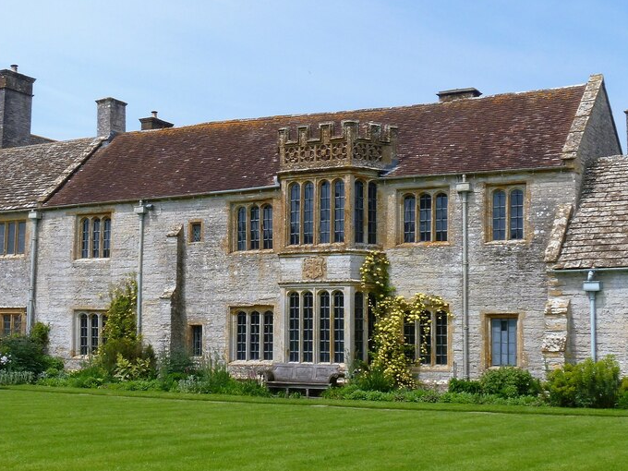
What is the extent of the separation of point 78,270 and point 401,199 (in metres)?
11.3

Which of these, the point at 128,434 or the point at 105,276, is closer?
the point at 128,434

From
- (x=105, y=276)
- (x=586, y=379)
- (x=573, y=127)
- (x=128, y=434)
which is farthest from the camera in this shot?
(x=105, y=276)

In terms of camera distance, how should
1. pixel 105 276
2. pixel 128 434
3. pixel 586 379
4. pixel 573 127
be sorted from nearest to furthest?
pixel 128 434, pixel 586 379, pixel 573 127, pixel 105 276

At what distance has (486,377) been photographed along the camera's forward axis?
2546 cm

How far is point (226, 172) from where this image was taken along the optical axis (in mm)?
31023

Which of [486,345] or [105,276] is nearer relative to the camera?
[486,345]

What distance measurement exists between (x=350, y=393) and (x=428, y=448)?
12.2m

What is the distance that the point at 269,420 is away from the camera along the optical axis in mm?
17739

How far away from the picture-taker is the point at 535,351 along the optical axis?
25.7 meters

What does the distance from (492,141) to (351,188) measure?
4061 millimetres

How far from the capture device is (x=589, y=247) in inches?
986

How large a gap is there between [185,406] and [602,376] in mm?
9116

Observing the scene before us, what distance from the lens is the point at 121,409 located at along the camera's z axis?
20099mm

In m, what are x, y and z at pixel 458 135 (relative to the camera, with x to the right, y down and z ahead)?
(4.04, -2.81, 29.08)

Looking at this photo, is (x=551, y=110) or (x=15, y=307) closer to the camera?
(x=551, y=110)

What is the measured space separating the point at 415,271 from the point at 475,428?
35.8ft

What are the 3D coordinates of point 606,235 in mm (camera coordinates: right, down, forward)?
(7051, -12, 25241)

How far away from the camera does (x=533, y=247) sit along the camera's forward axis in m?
26.2

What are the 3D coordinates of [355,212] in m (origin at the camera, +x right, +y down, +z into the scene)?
(1.10, -0.61, 27.82)

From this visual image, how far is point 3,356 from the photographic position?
31783 mm

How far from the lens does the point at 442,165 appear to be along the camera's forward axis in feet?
90.8

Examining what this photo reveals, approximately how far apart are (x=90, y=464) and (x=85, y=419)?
18.5ft
